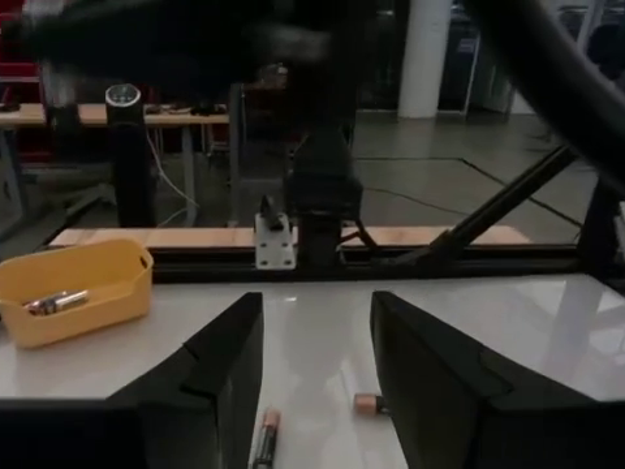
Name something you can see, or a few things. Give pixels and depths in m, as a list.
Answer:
- yellow bin (70, 293): 0.452 m

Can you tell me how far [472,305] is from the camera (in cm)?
50.6

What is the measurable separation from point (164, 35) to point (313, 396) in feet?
0.968

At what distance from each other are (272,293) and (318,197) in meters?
0.127

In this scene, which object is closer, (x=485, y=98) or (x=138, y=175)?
(x=138, y=175)

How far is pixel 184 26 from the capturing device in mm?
168

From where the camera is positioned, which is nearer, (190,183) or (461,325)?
(461,325)

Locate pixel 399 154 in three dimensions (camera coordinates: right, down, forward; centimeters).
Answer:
(90.8, -85.1, 458.9)

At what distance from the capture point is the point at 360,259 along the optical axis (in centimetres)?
59.6

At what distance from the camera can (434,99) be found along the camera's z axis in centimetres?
559.9

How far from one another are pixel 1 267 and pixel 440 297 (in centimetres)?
49.1

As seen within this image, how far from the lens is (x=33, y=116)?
2.461m

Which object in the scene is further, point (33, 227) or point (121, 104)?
point (33, 227)

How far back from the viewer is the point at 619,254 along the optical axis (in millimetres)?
574

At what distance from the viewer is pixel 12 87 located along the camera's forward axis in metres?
3.033

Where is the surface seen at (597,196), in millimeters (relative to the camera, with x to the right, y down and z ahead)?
(360, -49, 566)

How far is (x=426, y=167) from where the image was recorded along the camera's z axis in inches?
167.44

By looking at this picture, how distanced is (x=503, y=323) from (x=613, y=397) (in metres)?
0.116
